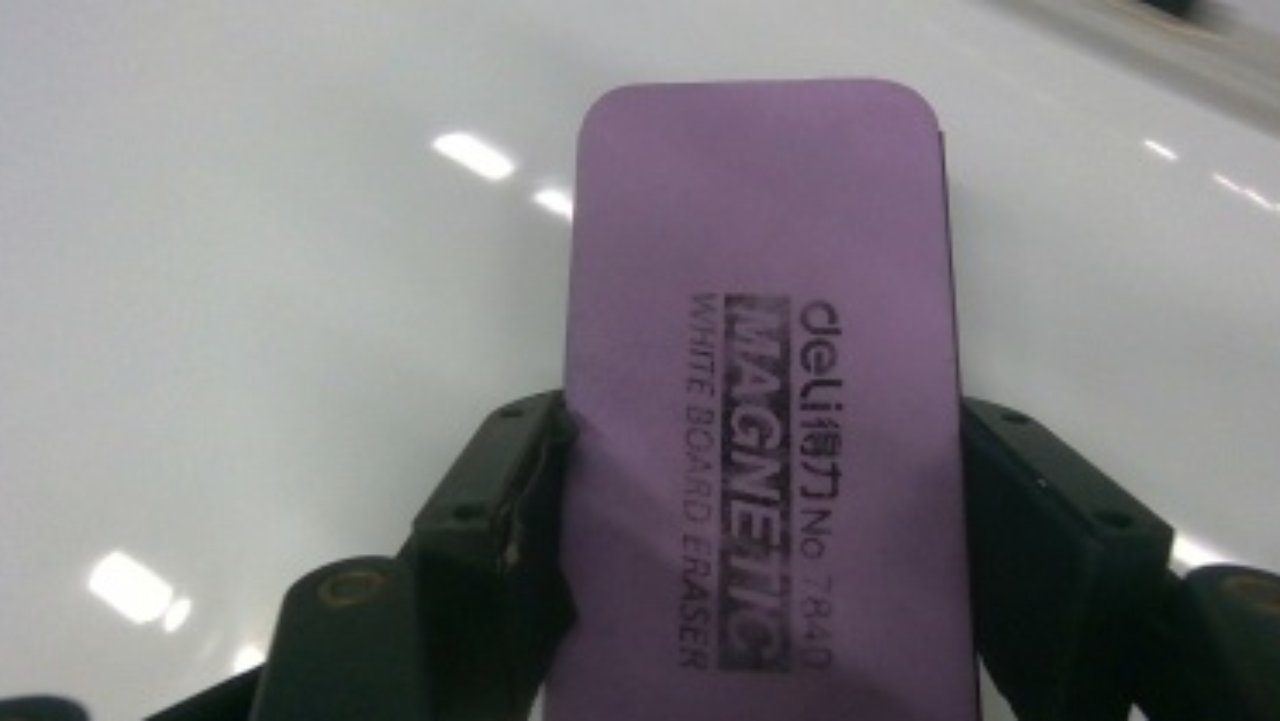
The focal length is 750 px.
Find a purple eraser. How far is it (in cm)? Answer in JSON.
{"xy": [764, 691], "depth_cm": 7.8}
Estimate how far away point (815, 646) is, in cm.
7.9
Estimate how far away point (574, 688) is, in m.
0.080
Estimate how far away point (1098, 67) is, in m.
0.138
